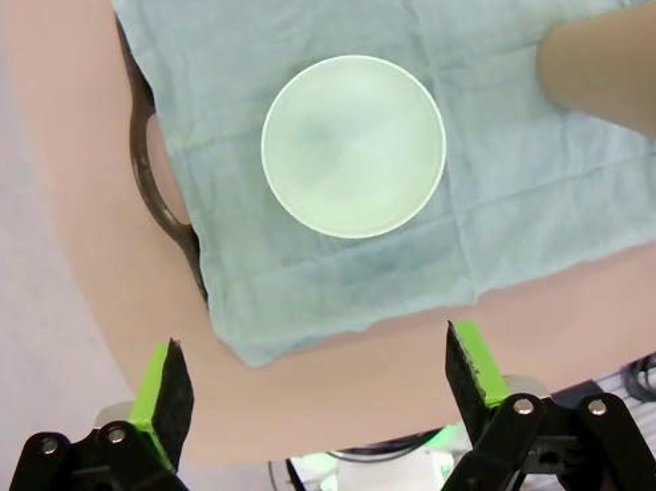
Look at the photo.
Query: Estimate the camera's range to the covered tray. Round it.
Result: That's 12 in.
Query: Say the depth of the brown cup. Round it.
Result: I'd estimate 7 in.
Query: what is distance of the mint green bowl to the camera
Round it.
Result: 13 in, roughly.
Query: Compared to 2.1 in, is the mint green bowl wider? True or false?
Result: true
